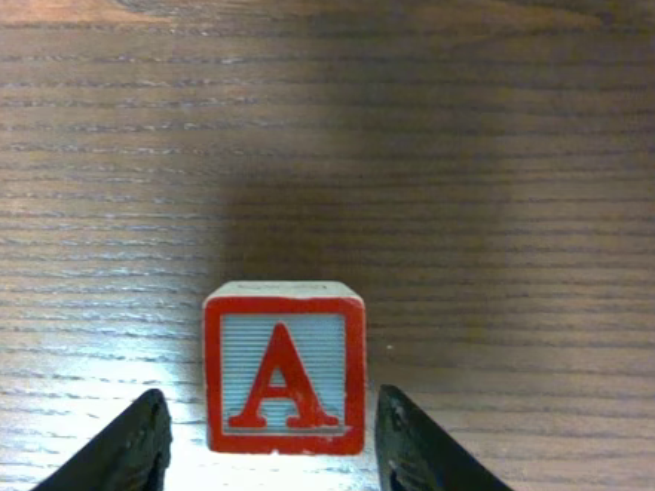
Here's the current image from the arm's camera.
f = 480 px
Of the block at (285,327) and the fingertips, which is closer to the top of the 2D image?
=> the block at (285,327)
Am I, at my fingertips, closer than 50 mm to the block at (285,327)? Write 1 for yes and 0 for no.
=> 1
